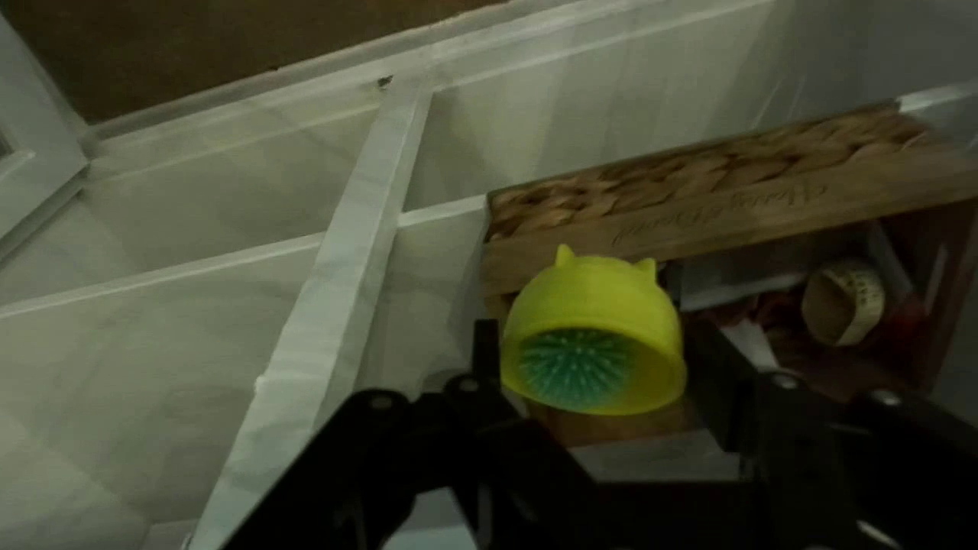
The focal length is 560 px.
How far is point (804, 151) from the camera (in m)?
0.367
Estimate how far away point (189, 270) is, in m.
0.519
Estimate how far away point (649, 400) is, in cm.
16.7
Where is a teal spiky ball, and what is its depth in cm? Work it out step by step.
Location: (575, 360)
Edge pixels: (521, 370), (631, 370)
Size in pixels = 631 - 521 = 110 px
Physical size ~ 3.2 cm
Distance from the camera = focal length * physical size / size in pixels = 560 * 3.2 / 110 = 16.3 cm
